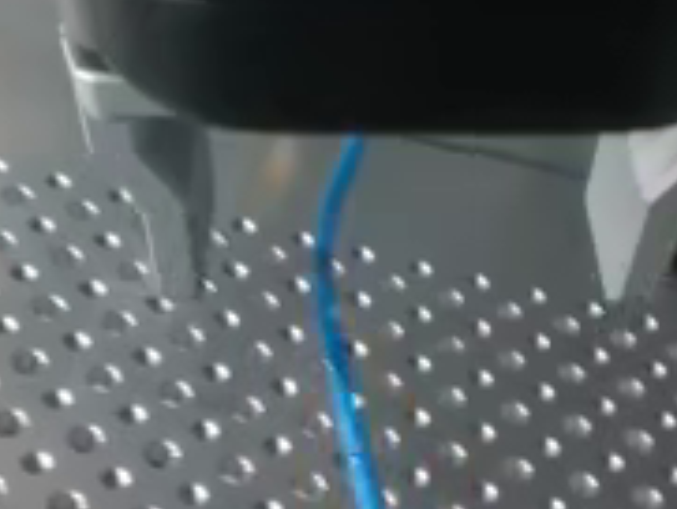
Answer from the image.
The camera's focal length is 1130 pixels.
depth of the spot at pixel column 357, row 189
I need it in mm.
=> ~388 mm
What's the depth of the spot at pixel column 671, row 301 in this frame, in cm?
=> ~39.2 cm
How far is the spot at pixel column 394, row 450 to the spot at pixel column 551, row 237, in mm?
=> ~116 mm
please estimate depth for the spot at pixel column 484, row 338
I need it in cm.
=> ~35.7 cm
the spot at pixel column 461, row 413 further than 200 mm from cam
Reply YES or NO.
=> YES
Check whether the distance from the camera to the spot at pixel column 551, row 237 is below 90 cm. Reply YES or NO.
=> YES
